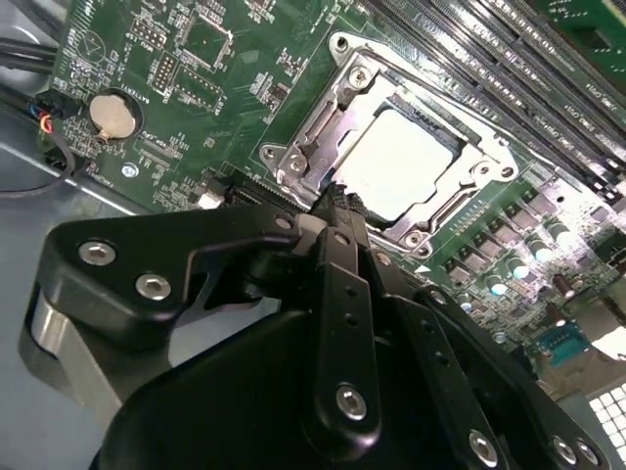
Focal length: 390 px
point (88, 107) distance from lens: 172 mm
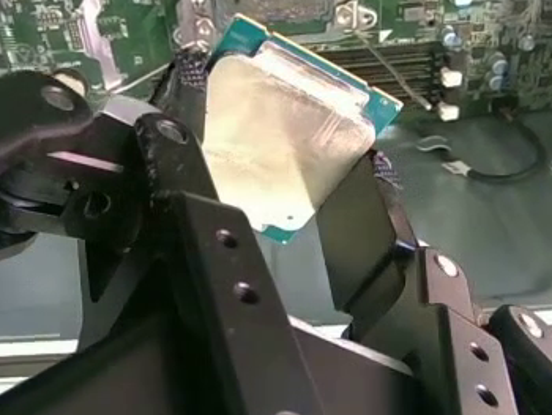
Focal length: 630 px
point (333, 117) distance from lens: 143 mm
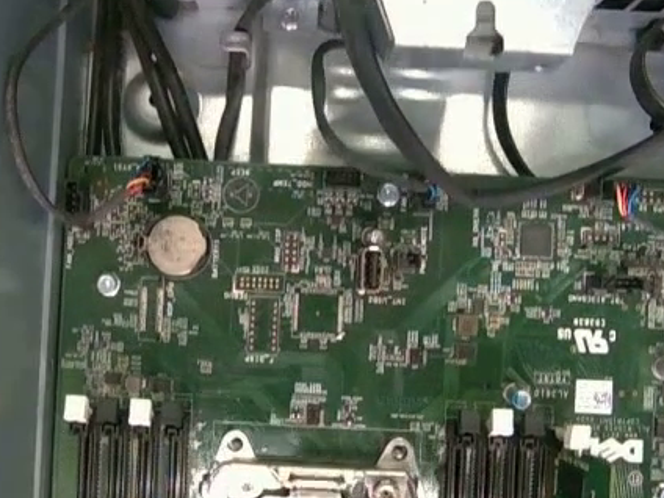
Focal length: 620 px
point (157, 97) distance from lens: 224 mm
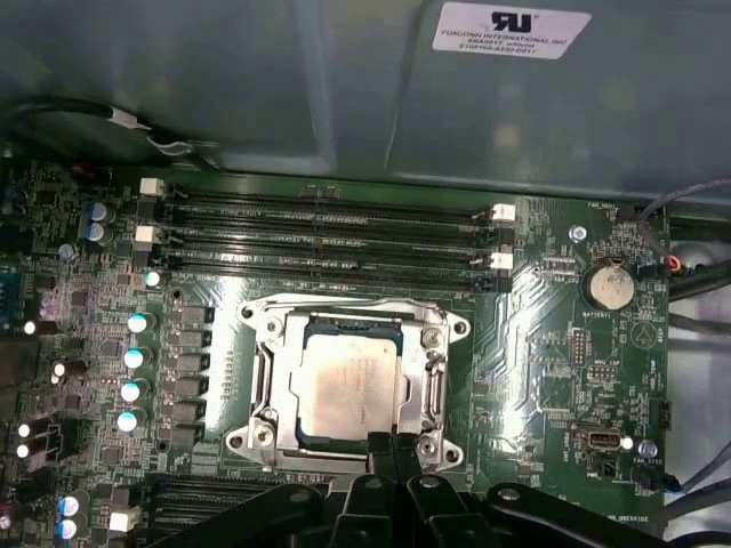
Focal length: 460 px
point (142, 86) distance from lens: 140 mm
